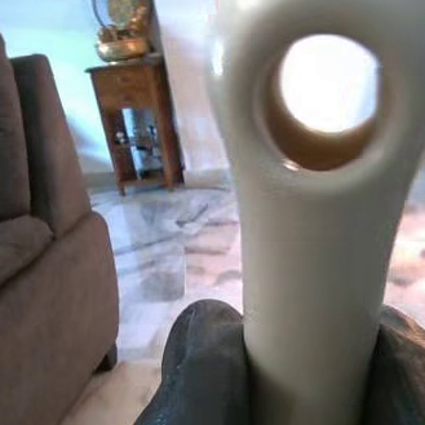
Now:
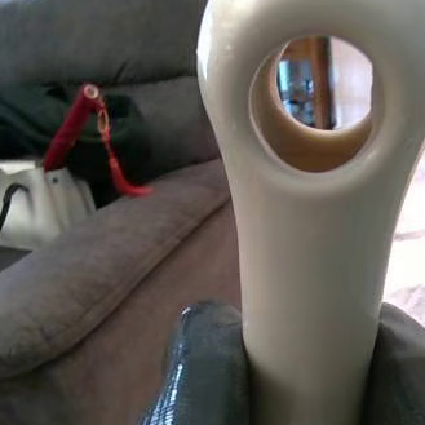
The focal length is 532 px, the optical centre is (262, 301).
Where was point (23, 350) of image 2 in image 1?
out of view
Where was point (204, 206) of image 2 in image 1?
[3, 267]
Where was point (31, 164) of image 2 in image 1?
out of view
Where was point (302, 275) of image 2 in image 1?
moved
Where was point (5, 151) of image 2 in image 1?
out of view
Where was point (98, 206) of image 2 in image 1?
out of view
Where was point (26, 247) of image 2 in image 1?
out of view
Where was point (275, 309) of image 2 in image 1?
moved
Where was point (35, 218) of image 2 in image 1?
out of view
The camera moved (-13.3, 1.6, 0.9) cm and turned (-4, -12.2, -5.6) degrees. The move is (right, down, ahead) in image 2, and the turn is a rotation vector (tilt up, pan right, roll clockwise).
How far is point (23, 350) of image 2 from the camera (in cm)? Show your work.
In image 1: out of view, so can't triangulate
Depth ≈ 69.9 cm
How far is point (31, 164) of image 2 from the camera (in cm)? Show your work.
In image 1: out of view, so can't triangulate
Depth ≈ 99.6 cm
